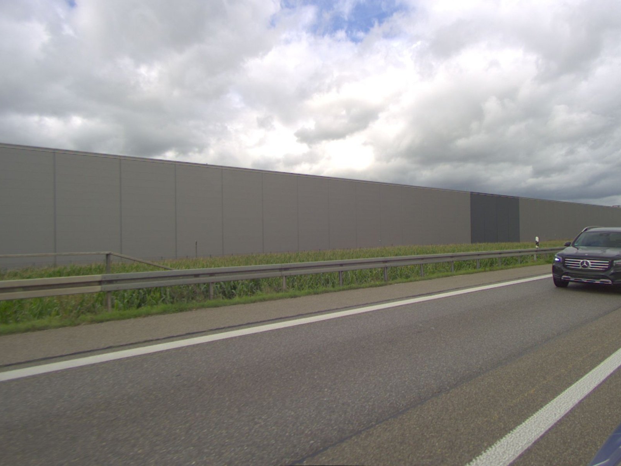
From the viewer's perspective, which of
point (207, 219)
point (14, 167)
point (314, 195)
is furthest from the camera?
point (314, 195)

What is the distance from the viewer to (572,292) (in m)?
9.26

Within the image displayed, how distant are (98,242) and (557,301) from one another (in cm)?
5548

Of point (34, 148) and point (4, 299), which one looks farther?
point (34, 148)

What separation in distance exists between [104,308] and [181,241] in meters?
47.3

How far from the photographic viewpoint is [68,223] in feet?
165

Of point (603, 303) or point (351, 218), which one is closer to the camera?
point (603, 303)

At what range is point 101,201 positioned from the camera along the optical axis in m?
52.6

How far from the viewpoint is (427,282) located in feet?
37.5

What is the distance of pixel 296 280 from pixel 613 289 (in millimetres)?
12551

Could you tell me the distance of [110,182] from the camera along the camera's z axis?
175 feet

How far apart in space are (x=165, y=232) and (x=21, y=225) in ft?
54.0

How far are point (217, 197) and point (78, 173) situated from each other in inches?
742

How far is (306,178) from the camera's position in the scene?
72388 millimetres

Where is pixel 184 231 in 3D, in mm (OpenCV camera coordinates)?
(-19021, -294, 58957)

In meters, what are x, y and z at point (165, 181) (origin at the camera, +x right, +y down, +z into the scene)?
(-21.21, -7.23, 57.47)

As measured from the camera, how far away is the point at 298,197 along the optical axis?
71.3m

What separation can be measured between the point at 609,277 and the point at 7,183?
57.6 meters

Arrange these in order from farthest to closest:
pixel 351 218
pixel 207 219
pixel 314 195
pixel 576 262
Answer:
pixel 351 218 > pixel 314 195 > pixel 207 219 > pixel 576 262

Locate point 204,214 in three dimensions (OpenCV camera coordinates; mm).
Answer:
(-16439, -2773, 60844)

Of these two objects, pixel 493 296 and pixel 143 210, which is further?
pixel 143 210

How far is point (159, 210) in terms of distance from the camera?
57.0 meters

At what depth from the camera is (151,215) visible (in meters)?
56.3
